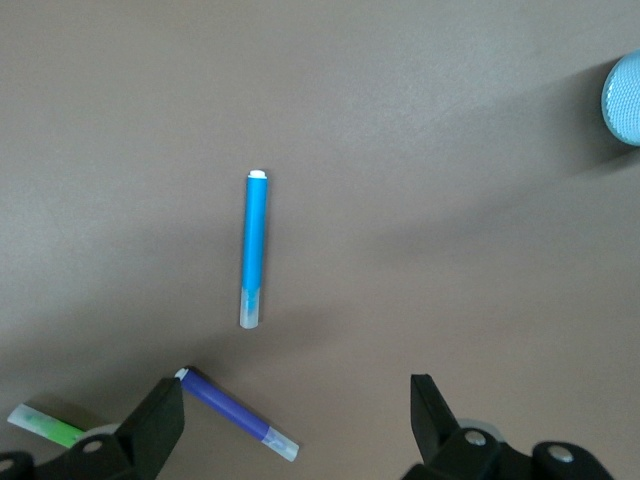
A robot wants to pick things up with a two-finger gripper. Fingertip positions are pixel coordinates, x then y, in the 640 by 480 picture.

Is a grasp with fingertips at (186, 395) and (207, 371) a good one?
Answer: No

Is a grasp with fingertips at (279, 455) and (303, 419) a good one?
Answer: No

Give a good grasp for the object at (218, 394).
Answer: [[228, 425], [252, 397]]

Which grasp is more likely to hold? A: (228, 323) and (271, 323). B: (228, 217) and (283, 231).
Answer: B

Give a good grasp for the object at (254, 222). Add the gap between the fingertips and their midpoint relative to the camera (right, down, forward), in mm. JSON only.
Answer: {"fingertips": [[232, 248], [276, 252]], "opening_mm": 37, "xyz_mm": [-57, 8, 326]}

